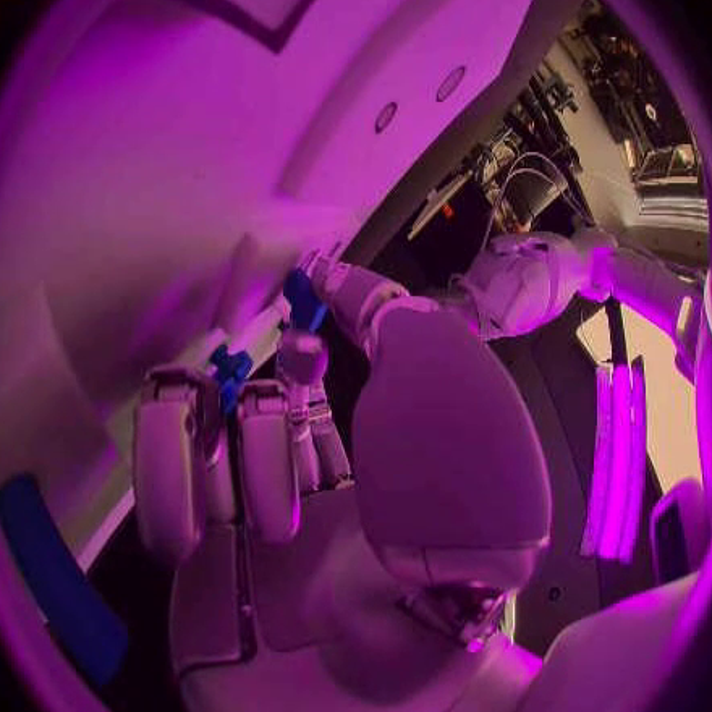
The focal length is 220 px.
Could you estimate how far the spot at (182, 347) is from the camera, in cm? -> 8.1
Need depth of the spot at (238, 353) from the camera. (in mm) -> 162
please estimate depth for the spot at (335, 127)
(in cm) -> 5.5
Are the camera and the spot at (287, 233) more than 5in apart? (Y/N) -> N
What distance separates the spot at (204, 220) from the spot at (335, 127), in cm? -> 4.7
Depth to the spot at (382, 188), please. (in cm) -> 15.1
